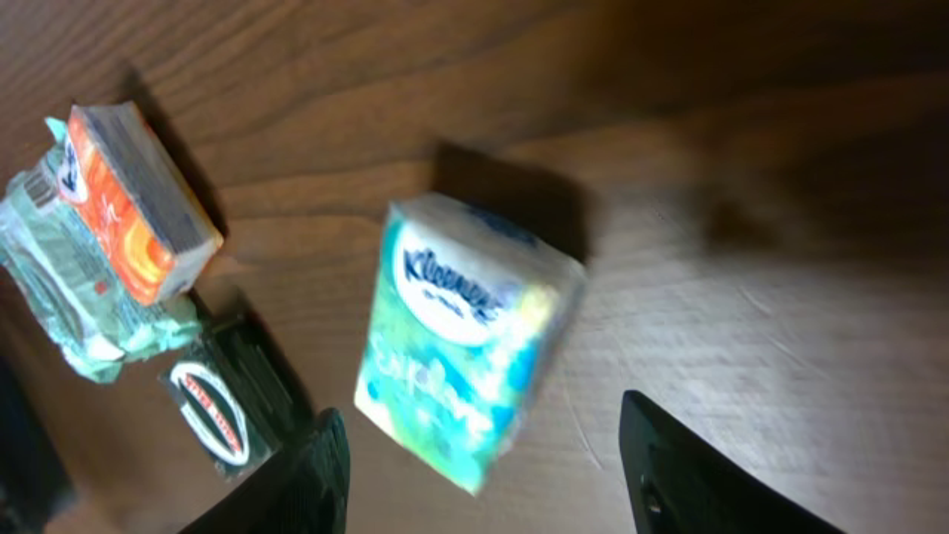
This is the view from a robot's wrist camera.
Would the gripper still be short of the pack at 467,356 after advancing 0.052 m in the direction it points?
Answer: no
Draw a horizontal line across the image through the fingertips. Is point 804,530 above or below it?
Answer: below
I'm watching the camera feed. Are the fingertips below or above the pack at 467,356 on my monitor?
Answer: below
